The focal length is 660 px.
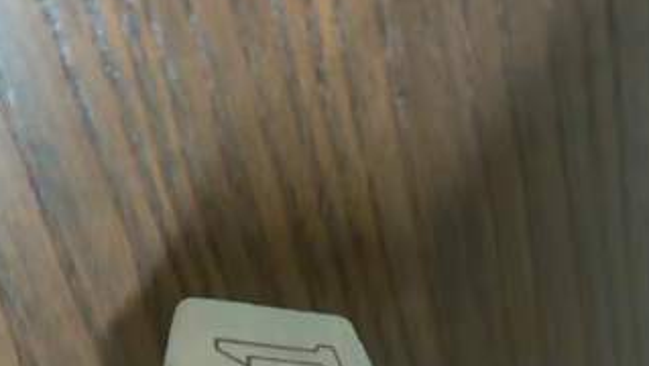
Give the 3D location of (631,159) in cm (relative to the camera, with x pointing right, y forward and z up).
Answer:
(5.3, 11.9, 0.4)

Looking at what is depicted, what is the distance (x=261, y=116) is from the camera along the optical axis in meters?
0.101

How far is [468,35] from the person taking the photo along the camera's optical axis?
10.5 centimetres

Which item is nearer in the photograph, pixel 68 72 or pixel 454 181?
pixel 68 72

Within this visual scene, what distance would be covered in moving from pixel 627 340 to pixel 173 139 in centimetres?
9.6

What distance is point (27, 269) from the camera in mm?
101

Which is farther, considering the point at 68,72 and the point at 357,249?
the point at 357,249

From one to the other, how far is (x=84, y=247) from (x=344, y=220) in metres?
0.042

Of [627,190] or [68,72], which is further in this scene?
[627,190]

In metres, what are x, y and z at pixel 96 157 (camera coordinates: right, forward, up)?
(-0.035, 0.097, 0.004)

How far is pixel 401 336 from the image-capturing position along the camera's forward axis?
121 millimetres

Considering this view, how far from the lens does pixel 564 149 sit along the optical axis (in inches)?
4.55

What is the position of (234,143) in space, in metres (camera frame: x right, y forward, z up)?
(-0.014, 0.102, 0.006)

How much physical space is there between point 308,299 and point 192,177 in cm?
3.0

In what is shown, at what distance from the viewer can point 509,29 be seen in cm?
10.6

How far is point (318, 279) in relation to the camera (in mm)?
113

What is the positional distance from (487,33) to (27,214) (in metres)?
0.076

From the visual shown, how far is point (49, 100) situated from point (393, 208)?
5.7cm

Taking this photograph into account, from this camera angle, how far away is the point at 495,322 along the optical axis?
125 mm

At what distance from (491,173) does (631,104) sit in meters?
0.026

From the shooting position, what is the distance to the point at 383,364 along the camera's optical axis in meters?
0.122
